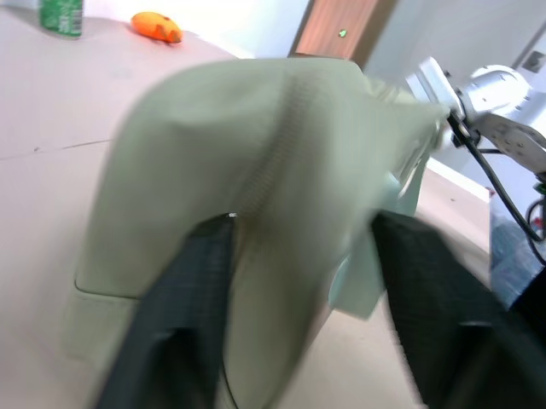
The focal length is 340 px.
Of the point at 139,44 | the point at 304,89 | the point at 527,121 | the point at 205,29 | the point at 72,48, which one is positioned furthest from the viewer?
the point at 205,29

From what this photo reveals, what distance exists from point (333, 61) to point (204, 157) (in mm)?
51

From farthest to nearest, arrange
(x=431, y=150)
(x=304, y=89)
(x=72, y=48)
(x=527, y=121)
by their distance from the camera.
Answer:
(x=72, y=48) > (x=527, y=121) > (x=431, y=150) > (x=304, y=89)

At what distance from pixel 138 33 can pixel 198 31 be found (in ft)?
0.793

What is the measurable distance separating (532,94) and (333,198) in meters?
0.353

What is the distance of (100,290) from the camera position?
4.81 inches

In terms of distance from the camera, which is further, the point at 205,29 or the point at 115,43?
the point at 205,29

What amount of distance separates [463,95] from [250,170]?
331 millimetres

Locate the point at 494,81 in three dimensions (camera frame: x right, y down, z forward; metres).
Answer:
(0.222, -0.125, 0.337)

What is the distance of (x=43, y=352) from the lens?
14.2 cm

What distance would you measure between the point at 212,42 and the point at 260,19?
0.811 feet

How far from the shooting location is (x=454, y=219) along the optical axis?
496 millimetres

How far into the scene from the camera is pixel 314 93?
0.095 m

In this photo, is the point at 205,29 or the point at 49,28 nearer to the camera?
the point at 49,28

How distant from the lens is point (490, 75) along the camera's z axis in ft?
1.117

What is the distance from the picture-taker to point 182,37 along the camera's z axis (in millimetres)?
680

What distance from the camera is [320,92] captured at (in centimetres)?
9.5

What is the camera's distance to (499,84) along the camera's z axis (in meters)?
0.335

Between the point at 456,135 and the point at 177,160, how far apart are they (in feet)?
1.146

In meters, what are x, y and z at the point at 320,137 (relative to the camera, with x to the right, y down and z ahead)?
(0.012, -0.018, 0.091)

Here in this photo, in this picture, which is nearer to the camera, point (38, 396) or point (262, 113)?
point (262, 113)

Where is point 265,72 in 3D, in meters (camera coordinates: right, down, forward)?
(-0.003, -0.040, 0.101)

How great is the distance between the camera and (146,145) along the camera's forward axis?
0.102 meters
